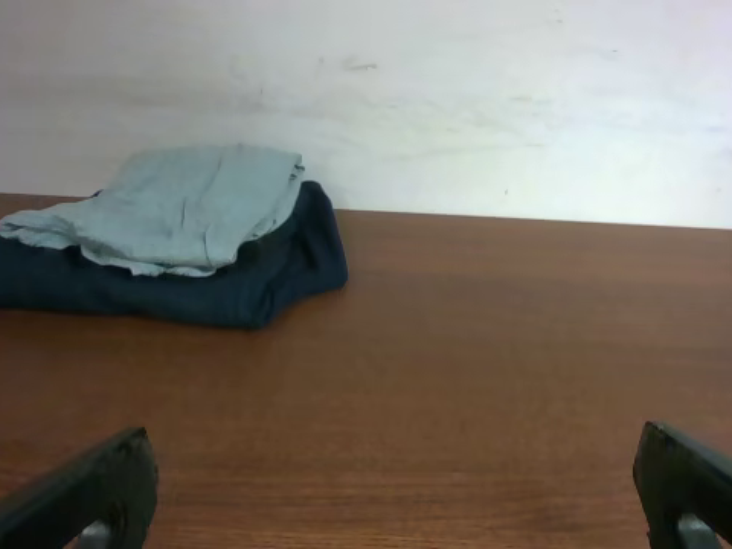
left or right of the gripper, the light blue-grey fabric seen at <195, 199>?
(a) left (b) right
(a) left
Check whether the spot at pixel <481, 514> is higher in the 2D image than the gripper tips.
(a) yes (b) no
(b) no
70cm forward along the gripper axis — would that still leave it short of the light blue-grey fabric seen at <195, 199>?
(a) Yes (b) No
(b) No
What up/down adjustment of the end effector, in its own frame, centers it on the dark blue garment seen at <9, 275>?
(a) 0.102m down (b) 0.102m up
(a) 0.102m down
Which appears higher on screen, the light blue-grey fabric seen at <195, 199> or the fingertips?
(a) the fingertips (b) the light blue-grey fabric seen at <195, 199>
(b) the light blue-grey fabric seen at <195, 199>
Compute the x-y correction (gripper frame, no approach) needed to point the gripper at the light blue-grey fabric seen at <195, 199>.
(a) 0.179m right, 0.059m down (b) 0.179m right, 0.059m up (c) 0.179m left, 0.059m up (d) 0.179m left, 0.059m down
(d) 0.179m left, 0.059m down
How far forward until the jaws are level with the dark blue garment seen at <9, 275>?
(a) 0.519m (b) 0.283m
(b) 0.283m
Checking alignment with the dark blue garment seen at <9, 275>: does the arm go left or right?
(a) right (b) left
(b) left
